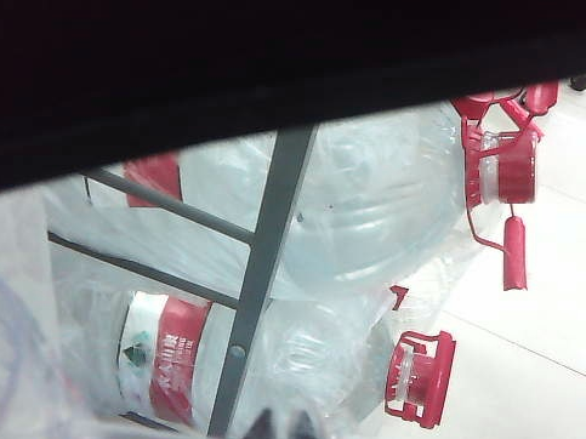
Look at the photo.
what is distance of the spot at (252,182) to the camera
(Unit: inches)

About 15.2in from the camera.

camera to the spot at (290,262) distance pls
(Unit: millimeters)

Approximately 409mm.

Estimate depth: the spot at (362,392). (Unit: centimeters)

I'd say 60.6cm.

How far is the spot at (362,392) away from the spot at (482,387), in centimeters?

Close to 36.7cm.

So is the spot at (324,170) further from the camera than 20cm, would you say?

yes

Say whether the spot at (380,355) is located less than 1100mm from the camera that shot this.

yes

